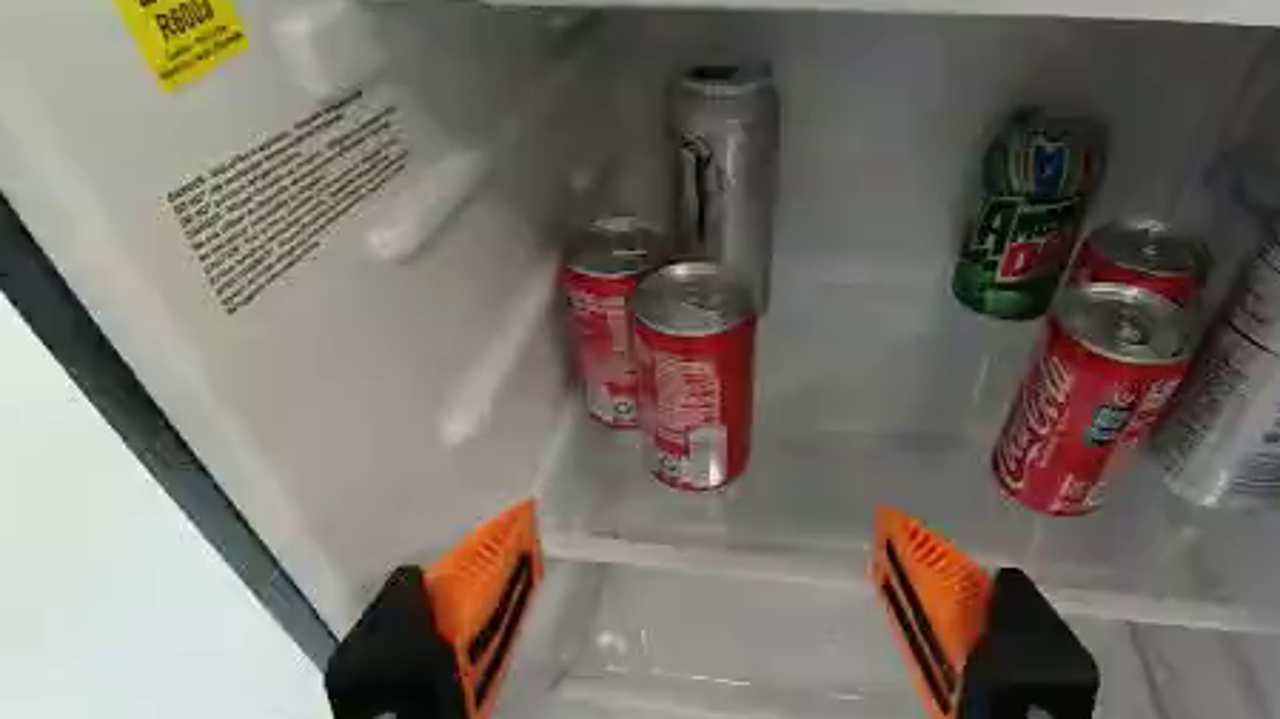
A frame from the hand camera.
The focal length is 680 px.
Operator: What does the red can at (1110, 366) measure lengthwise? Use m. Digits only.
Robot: 0.111
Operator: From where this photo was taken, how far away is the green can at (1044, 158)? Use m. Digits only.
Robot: 0.382
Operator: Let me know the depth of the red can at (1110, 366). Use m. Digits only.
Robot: 0.273
